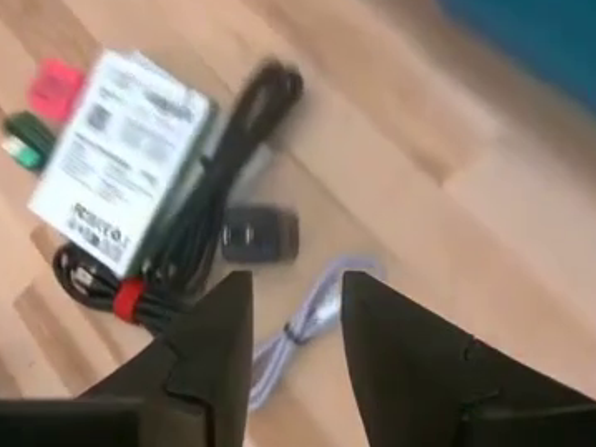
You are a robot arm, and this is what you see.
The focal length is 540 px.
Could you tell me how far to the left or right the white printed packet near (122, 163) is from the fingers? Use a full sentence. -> The left-right offset of the white printed packet near (122, 163) with respect to the end effector is 3.4 in left.
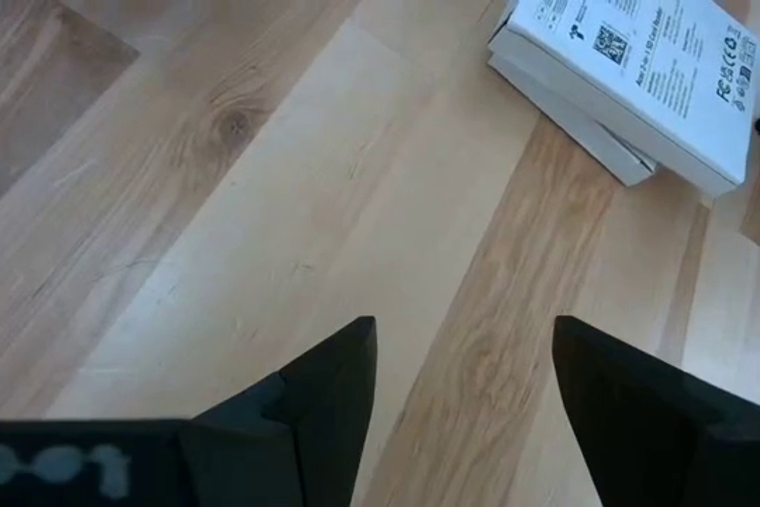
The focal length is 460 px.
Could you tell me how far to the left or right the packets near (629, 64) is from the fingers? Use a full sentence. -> The left-right offset of the packets near (629, 64) with respect to the end effector is 2.7 in right.
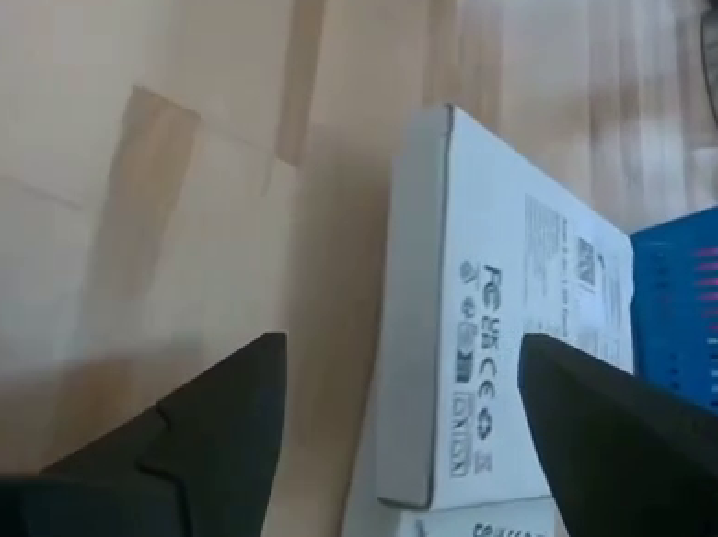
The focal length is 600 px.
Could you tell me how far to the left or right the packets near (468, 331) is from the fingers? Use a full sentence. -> The left-right offset of the packets near (468, 331) with respect to the end effector is 0.5 in right.
